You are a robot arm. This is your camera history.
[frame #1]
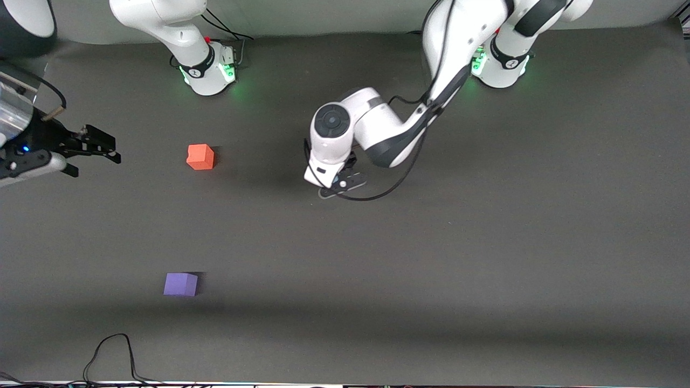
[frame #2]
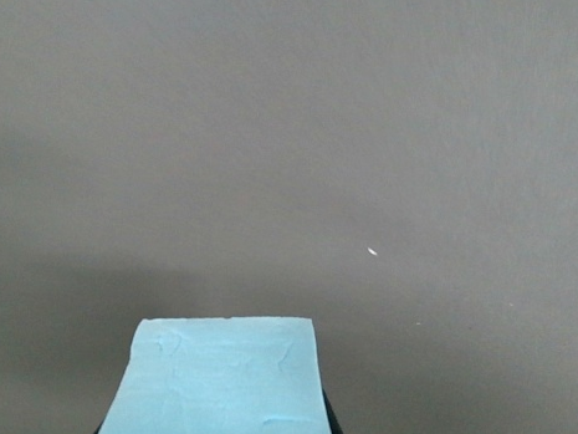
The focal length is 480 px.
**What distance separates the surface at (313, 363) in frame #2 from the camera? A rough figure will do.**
14 centimetres.

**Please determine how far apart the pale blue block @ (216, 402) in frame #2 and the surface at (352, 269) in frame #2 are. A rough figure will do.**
14 centimetres.

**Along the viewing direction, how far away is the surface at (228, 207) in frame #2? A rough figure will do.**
24 centimetres.

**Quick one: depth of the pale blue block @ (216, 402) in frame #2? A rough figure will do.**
12 centimetres.

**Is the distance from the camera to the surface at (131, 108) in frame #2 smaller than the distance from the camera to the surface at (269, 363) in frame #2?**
No.

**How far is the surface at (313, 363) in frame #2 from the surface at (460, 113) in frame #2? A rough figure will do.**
16 centimetres.

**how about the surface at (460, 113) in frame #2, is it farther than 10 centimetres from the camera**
Yes.

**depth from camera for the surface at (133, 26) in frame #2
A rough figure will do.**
22 centimetres.

